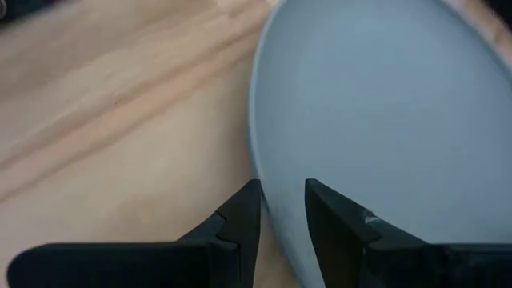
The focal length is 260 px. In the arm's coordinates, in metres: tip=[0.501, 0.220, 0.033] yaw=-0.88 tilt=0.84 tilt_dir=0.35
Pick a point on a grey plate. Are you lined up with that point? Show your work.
Grey plate: pixel (381, 96)
Where the gripper would land if lowered straight down: (262, 199)
Error right in the image ≈ 0.085 m
Error up in the image ≈ 0.076 m
Image right, in the arm's axes = (cos(yaw), sin(yaw)) = (cos(-0.88), sin(-0.88)) = (0.637, -0.771)
Image up, in the arm's axes = (-sin(yaw), cos(yaw)) = (0.771, 0.637)
Move = error right × image right + error up × image up = 0.085 × (0.637, -0.771) + 0.076 × (0.771, 0.637) = (0.113, -0.017) m
Goal = tip + move = (0.501, 0.220) + (0.113, -0.017) = (0.614, 0.203) m
Distance to move = √(0.113² + (-0.017)²) = 0.114 m
Lined up (within 0.02 m)? 0.114 ≥ 0.02, so no
